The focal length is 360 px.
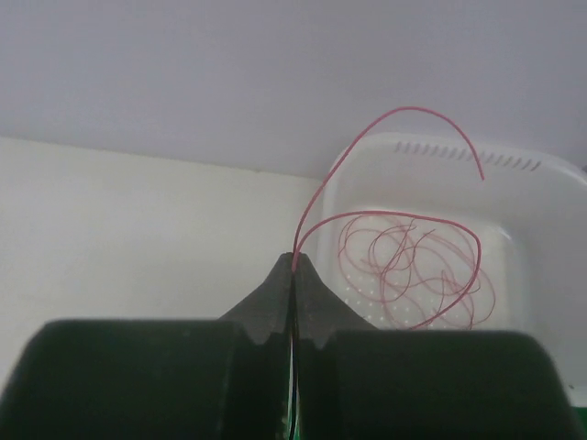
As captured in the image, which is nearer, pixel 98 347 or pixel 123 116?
pixel 98 347

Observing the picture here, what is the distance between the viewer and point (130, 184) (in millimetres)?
587

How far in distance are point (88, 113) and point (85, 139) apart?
87mm

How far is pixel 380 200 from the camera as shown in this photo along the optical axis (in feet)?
1.866

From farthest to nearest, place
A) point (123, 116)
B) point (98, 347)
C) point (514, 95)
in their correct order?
point (123, 116) → point (514, 95) → point (98, 347)

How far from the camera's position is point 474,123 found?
0.429m

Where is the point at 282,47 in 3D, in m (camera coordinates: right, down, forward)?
(-0.012, -0.183, 0.367)

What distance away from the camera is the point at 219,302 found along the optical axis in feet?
1.701

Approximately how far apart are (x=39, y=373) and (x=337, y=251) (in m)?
0.527

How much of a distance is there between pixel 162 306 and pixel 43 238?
0.221 m

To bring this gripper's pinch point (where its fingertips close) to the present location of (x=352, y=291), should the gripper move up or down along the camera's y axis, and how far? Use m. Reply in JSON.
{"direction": "down", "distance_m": 0.081}

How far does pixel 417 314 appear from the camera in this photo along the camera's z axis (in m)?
0.517

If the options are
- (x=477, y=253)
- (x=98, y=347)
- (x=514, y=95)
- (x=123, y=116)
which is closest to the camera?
(x=98, y=347)

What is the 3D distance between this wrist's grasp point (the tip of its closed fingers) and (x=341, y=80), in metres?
0.310

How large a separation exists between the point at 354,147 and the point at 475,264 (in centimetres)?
27.6

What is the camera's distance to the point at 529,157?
45.7cm

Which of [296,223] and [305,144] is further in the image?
[296,223]

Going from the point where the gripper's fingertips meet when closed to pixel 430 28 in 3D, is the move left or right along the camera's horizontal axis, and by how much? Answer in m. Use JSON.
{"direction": "right", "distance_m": 0.126}

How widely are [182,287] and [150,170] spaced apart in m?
0.211

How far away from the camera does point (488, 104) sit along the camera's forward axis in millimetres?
398

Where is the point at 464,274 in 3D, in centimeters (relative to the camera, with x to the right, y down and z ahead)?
(26.0, 7.6, 54.4)

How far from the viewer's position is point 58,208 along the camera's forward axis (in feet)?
1.855

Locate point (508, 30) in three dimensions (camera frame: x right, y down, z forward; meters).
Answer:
(0.192, -0.174, 0.317)

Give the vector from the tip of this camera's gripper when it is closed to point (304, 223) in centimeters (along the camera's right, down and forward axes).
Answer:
(1.8, -2.0, 42.3)

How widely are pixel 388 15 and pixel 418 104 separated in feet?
0.403

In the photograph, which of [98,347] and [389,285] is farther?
[389,285]

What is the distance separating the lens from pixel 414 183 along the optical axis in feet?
1.729
